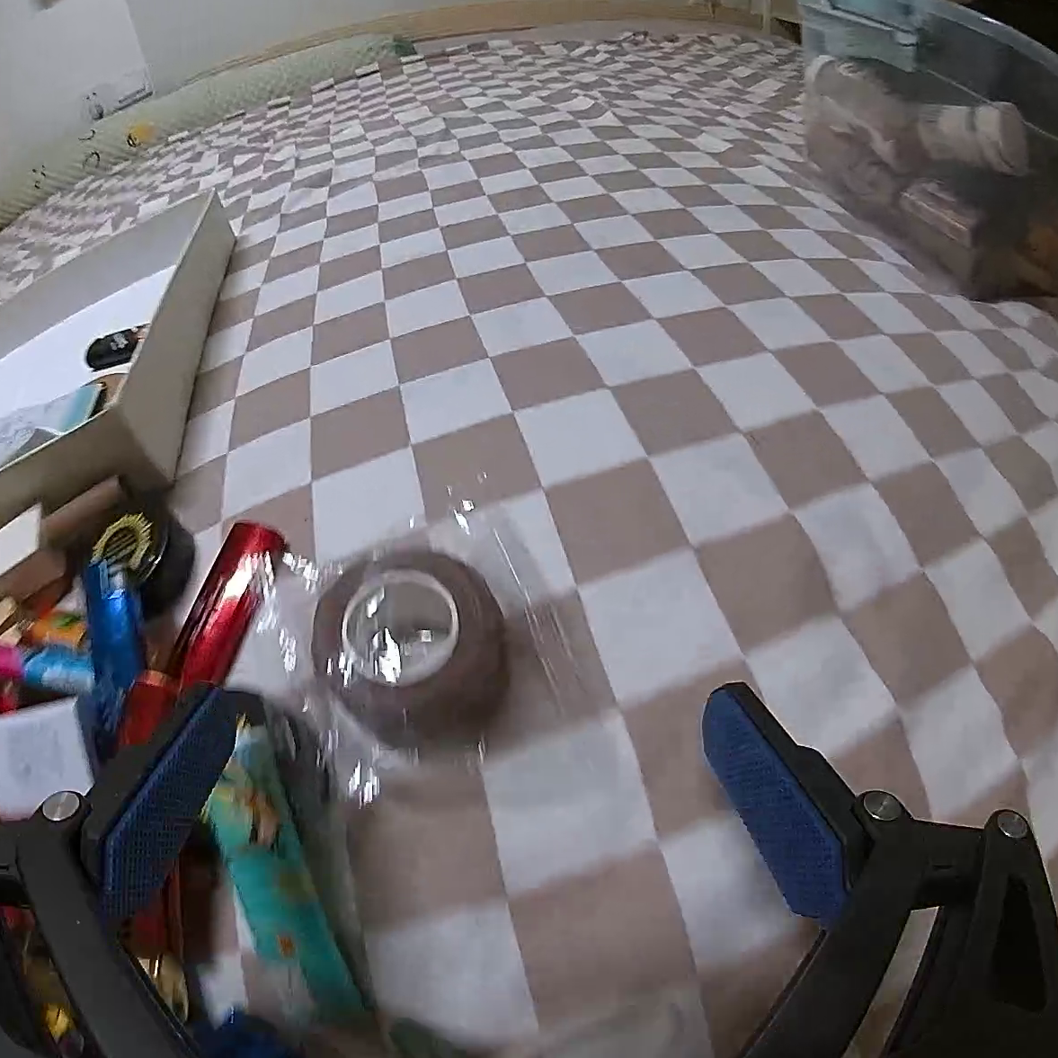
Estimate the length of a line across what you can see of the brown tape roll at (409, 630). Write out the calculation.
Physical span ~ 4.9 cm
Opposite edges: (312, 652), (504, 643)
Apparent span = sqrt((504 - 312)**2 + (652 - 643)**2) = 192 px
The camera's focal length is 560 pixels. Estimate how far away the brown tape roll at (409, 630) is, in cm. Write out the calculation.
Depth = focal length * physical span / apparent span = 560 * 4.9 / 192 = 14.3 cm
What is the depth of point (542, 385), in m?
0.213
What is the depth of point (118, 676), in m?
0.142
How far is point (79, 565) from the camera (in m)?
0.199
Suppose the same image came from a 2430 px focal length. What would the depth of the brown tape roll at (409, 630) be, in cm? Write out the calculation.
Depth = focal length * physical span / apparent span = 2430 * 4.9 / 192 = 62.0 cm
